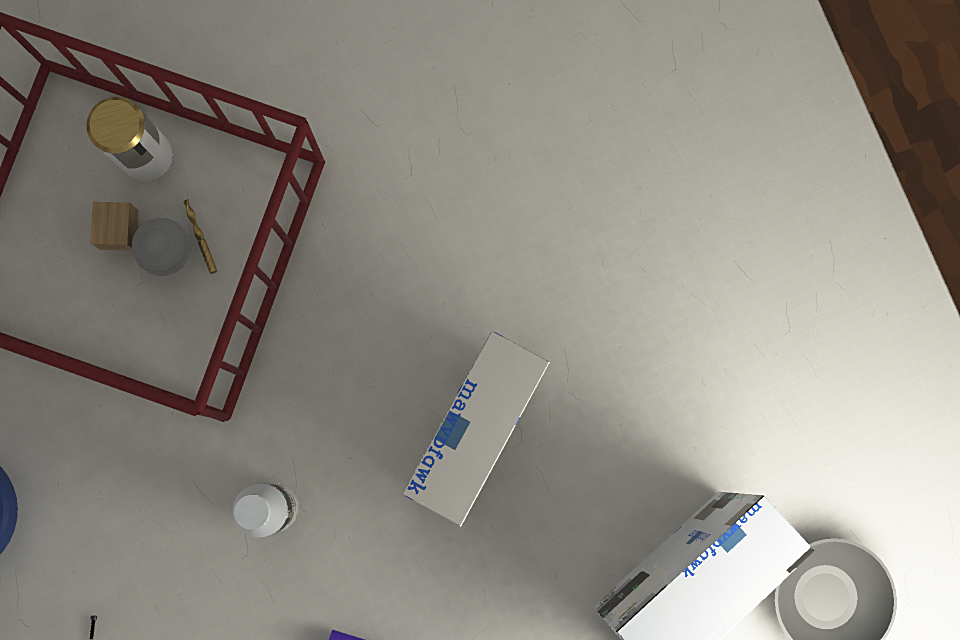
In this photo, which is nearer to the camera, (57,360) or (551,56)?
(57,360)

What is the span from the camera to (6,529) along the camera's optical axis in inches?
52.31

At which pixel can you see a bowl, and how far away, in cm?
[837,595], 135.8 cm

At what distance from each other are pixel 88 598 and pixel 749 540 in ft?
2.102

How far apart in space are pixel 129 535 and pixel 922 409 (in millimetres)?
792

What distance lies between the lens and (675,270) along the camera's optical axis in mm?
1394

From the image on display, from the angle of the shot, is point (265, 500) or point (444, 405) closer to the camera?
point (265, 500)

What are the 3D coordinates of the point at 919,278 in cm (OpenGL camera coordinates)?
(44.1, 4.2, -139.7)

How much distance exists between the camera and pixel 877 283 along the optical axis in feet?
4.579

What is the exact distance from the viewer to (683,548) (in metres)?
1.244

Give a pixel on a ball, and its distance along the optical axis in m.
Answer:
[161,246], 1.333 m

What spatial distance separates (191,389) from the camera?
4.511ft

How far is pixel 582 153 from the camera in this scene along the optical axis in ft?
4.613

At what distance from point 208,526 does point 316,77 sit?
46.2cm

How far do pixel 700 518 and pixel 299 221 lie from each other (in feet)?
1.595

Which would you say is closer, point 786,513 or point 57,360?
point 57,360

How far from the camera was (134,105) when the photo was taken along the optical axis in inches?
50.03

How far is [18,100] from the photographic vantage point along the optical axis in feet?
4.465

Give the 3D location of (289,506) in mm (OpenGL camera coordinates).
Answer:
(-177, -173, -1290)
